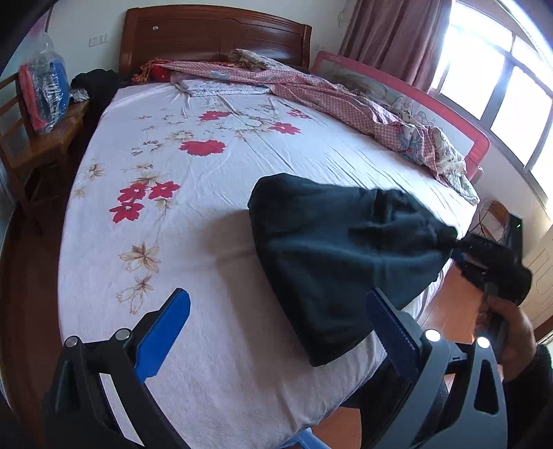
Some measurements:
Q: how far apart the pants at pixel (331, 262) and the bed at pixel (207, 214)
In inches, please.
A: 7.2 inches
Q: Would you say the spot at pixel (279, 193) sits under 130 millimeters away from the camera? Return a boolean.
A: false
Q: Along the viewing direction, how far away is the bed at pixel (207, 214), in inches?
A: It's about 11.5 inches away.
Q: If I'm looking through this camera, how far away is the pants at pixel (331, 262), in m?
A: It's about 0.230 meters away.
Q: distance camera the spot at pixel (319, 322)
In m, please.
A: That's 0.193 meters.
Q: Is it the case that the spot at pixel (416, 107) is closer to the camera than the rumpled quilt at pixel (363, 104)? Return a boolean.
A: false
